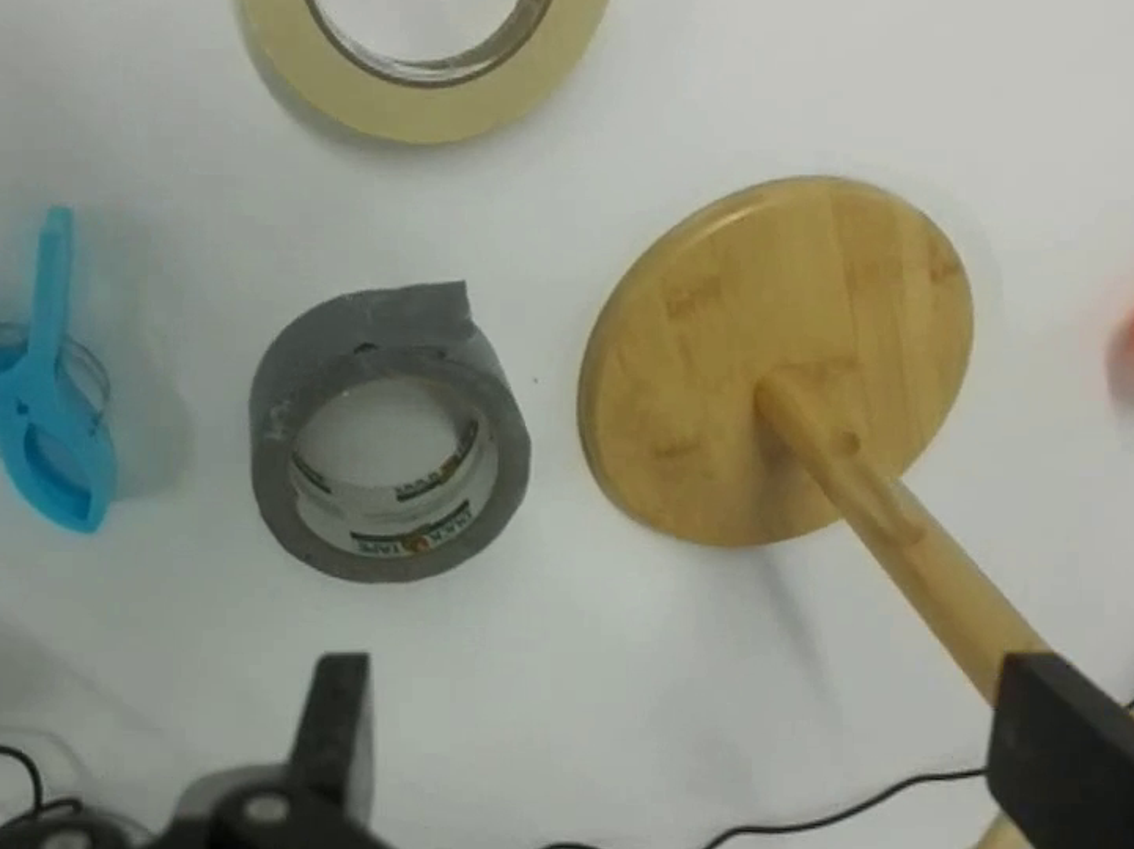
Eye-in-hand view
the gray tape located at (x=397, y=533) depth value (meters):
0.46
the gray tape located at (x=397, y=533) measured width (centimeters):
10
